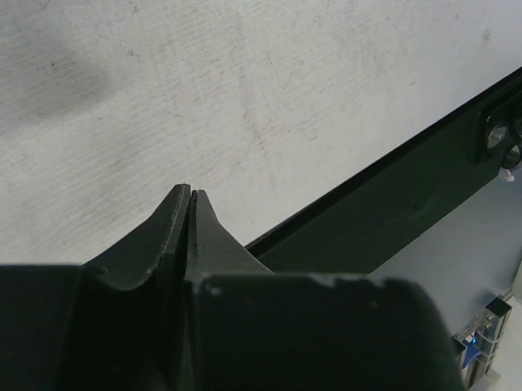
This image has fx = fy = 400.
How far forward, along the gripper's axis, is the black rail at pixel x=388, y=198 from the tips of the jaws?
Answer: ~12.4 cm.
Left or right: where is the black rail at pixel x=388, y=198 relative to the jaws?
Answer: Right.
